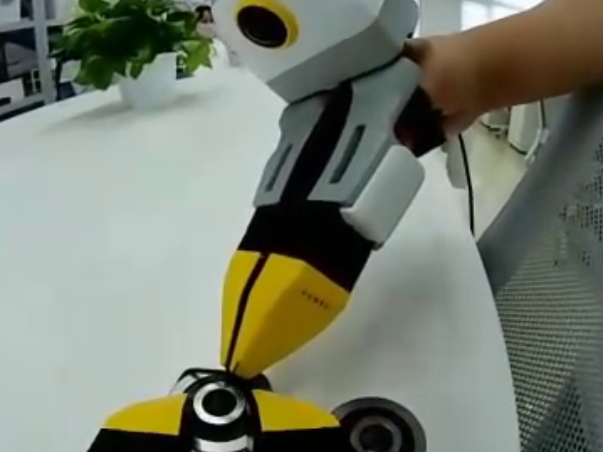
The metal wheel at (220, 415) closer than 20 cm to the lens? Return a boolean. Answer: True
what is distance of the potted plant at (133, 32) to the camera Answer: 61.1 cm
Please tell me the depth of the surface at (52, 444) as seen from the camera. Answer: 9.9 cm
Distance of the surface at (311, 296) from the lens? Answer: 11.6 cm
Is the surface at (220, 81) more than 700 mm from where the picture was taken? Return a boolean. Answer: True
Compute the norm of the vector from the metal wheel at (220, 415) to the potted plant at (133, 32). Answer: 75.9 cm
